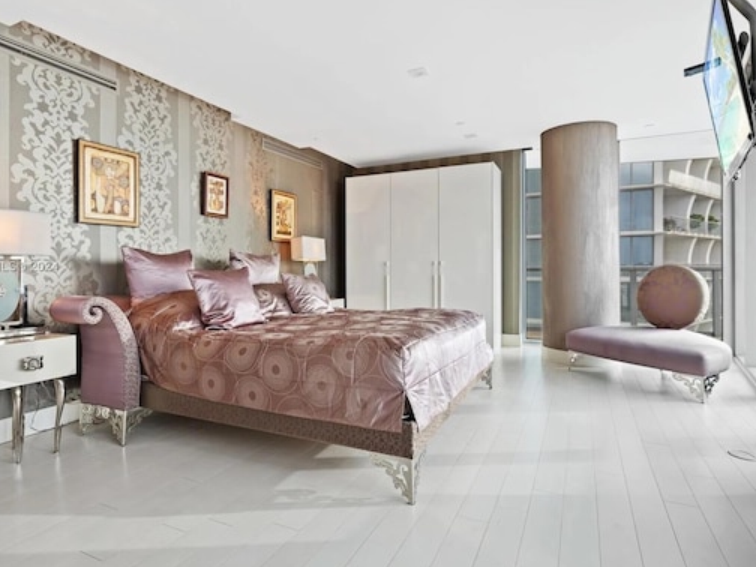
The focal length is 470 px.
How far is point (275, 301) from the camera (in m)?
3.828
